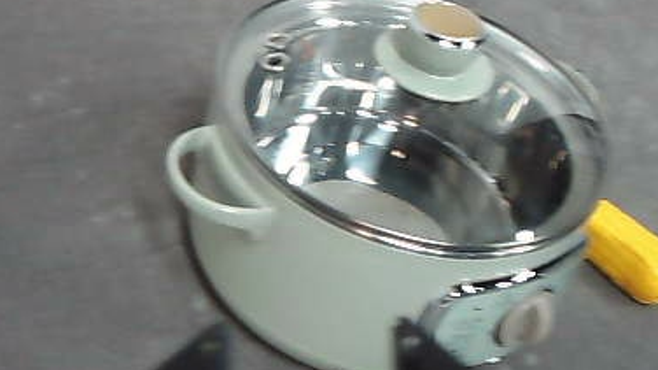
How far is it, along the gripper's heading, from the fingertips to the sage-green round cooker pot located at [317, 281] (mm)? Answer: Approximately 254 mm.
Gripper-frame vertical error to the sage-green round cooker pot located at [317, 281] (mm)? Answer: 120 mm down.
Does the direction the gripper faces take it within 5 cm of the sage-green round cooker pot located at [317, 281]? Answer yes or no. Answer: No.
